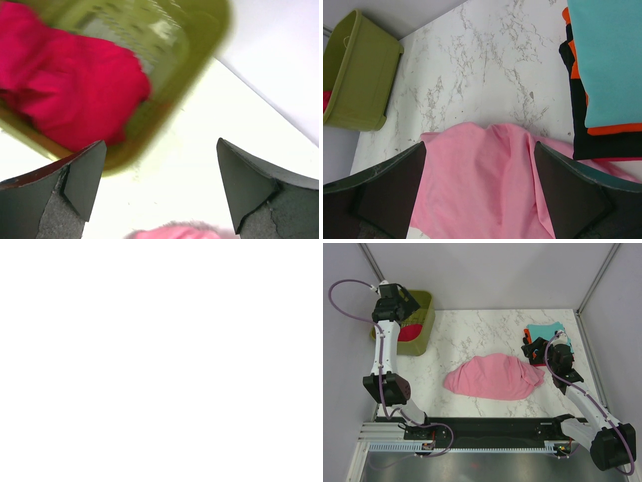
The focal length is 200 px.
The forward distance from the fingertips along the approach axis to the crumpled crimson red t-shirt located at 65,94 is 15.1cm.
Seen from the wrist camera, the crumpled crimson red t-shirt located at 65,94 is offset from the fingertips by 15.5cm left.
